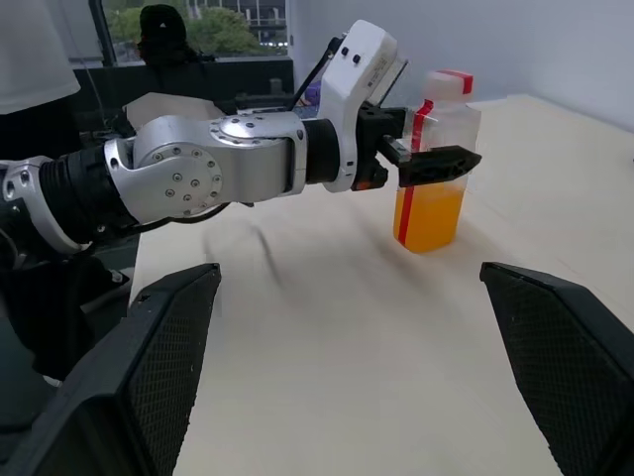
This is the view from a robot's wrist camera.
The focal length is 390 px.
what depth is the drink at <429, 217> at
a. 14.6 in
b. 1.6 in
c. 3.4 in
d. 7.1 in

a

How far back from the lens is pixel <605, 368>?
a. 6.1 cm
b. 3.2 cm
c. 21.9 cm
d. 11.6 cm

a

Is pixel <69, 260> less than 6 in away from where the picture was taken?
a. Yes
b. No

b

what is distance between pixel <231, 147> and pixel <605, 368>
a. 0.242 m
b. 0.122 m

a

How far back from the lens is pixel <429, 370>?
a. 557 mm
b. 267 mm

b

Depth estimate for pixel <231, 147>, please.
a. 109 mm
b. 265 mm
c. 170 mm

b

